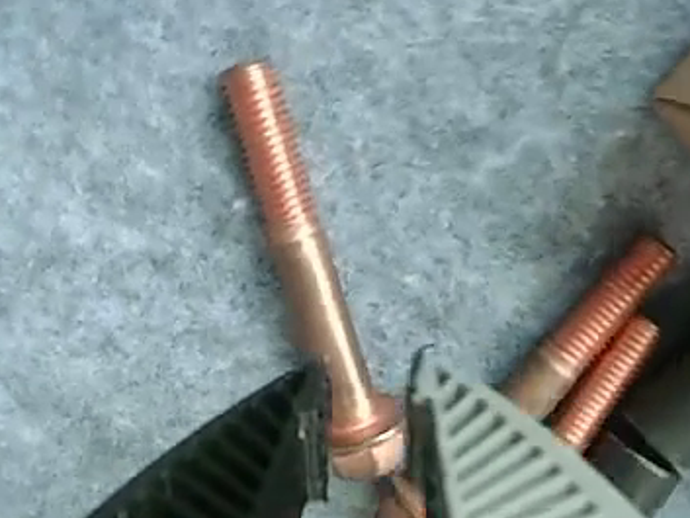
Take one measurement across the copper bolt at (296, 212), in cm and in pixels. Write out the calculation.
Physical size ~ 8.0 cm
Endpoints: (251, 63), (378, 476)
Size in pixels = sqrt((378 - 251)**2 + (476 - 63)**2) = 432 px
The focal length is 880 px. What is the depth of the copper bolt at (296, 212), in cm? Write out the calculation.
Depth = focal length * physical size / size in pixels = 880 * 8.0 / 432 = 16.3 cm
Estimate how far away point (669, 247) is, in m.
0.167
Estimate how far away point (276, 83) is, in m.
0.151
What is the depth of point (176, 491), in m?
0.101
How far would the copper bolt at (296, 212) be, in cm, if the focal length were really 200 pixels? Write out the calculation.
Depth = focal length * physical size / size in pixels = 200 * 8.0 / 432 = 3.7 cm
